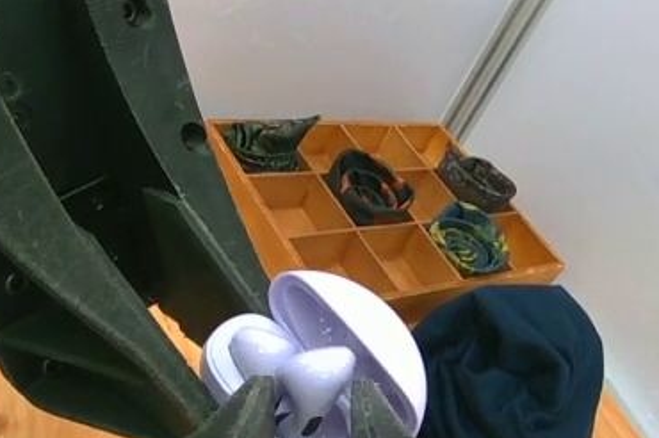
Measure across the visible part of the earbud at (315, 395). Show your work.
Physical size ≈ 1.7 cm
Endpoints: (314, 350), (317, 428)
Size in pixels = √((317 - 314)² + (428 - 350)²) = 78 px
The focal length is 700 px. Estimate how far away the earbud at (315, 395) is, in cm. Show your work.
Depth = focal length × physical size / size in pixels = 700 × 1.7 / 78 = 15.3 cm
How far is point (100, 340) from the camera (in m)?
0.172
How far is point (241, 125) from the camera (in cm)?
69.1
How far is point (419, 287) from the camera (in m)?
0.656
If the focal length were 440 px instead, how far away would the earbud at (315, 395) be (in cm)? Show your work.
Depth = focal length × physical size / size in pixels = 440 × 1.7 / 78 = 9.6 cm
